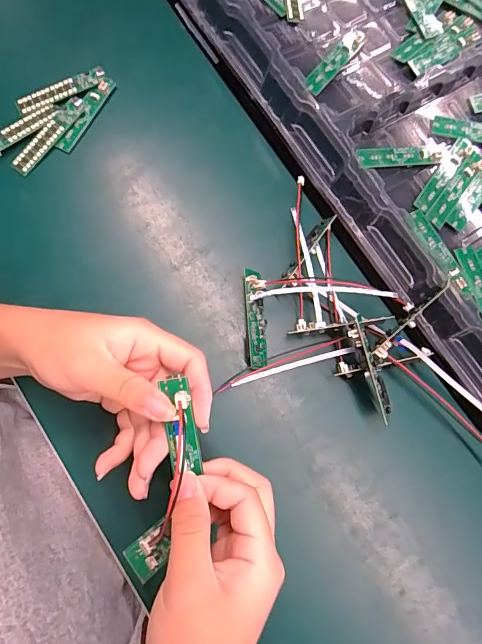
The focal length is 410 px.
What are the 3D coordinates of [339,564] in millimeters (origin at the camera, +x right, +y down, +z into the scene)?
(74, 183, 307)

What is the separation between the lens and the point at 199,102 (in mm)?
389

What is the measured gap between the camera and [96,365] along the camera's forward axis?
0.729ft

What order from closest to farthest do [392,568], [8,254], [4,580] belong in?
1. [4,580]
2. [392,568]
3. [8,254]

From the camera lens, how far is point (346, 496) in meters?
0.32

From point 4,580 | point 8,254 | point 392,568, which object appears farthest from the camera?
point 8,254

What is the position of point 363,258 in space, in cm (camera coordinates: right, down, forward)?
(10.6, -5.5, 35.2)

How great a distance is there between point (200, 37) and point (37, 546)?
17.42 inches

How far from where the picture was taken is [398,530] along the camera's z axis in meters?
0.31

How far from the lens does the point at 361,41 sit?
1.240ft

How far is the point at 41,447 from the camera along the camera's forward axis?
0.32 m

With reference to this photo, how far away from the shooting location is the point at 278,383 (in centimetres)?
33.3

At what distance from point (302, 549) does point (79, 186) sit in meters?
0.35

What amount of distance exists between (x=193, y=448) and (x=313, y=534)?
0.14m

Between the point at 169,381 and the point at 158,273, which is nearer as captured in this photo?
the point at 169,381

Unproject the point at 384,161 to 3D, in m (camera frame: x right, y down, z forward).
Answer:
(0.123, -0.138, 0.350)

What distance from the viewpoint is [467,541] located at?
0.31 metres

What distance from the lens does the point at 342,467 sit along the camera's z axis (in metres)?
0.32

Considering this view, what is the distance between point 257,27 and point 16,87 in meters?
0.23

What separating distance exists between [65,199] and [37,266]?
0.06 m

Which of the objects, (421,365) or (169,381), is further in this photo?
(421,365)

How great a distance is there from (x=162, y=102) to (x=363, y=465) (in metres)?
0.37
